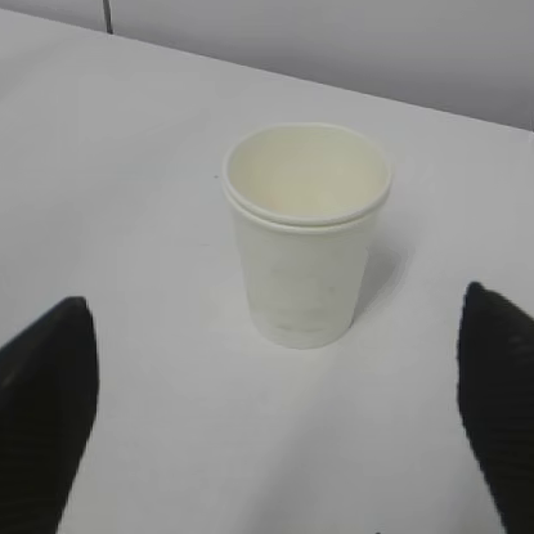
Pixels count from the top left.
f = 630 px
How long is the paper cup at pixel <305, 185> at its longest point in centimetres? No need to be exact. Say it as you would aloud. ten centimetres
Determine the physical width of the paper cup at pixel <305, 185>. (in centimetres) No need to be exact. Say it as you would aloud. six centimetres
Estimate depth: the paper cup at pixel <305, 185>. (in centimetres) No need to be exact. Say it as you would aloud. thirty centimetres
